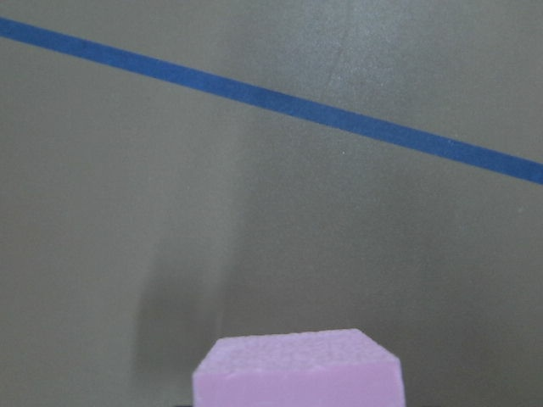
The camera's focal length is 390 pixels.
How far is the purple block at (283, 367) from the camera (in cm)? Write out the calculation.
Real size ≈ 6.0 cm
Edges: (197, 367), (400, 367)
Size in pixels = 400 - 197 = 203 px
Distance from the camera = focal length × real size / size in pixels = 390 × 6.0 / 203 = 11.5 cm
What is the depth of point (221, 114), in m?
0.19
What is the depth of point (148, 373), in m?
0.17
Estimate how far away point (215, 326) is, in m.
0.17
